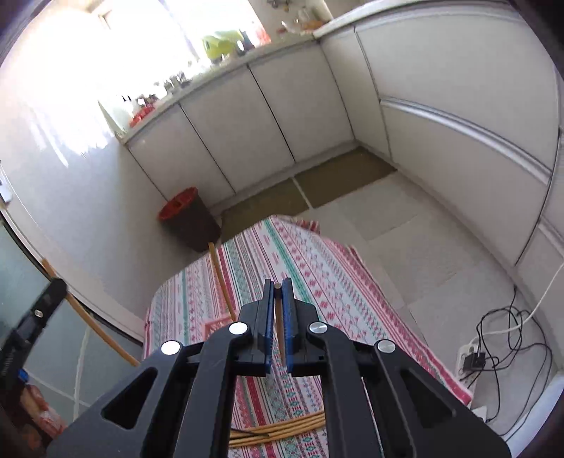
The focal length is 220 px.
- What's the straight distance from the spot at column 445, row 159 over to the spot at column 332, row 338 (millimetres)? No need to be exact. Return JSON.
- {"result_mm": 708}
- The spot at column 141, row 108 further away than the spot at column 441, row 165? Return JSON.
- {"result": true}
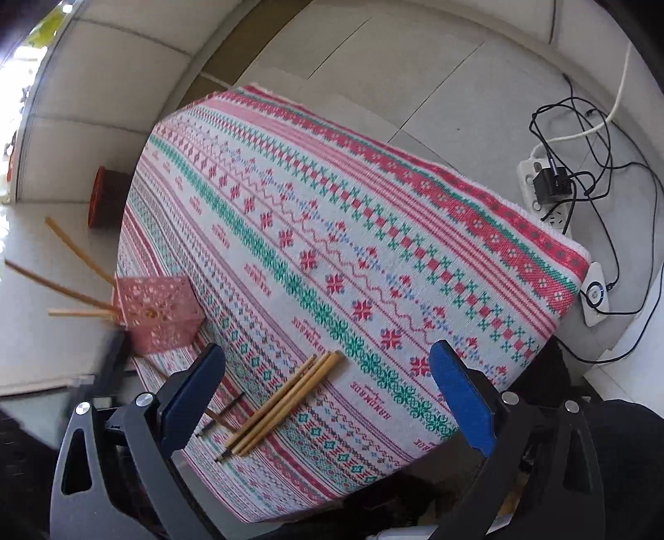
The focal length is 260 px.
- What's the straight distance from the spot at column 404, row 442 over to the spot at column 401, row 101 (millimetres)? No need to be exact. Return JSON.
- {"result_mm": 506}
- The spot at column 401, row 101 further away than the spot at column 404, row 442? Return JSON.
- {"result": true}
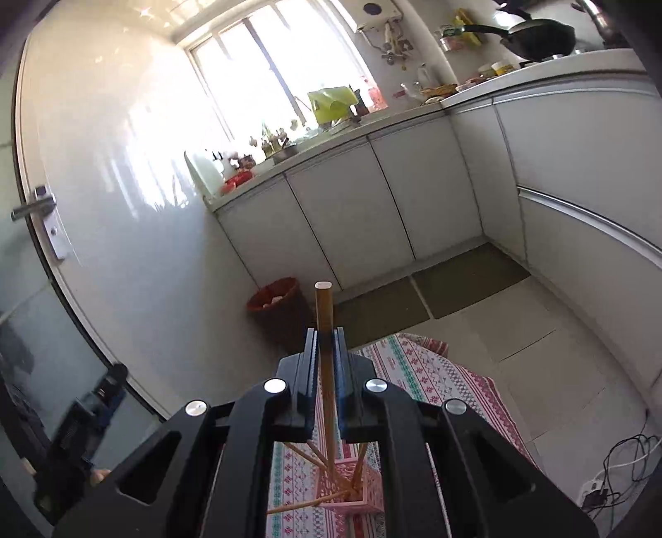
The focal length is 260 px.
- What's the straight distance from the spot at column 384, row 287 over to the spot at column 315, row 105 (millimetres)? No need to be exact. Return JSON.
- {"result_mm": 1015}
- The spot at column 425, row 472 further away than the spot at column 142, row 381? Return JSON.
- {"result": false}
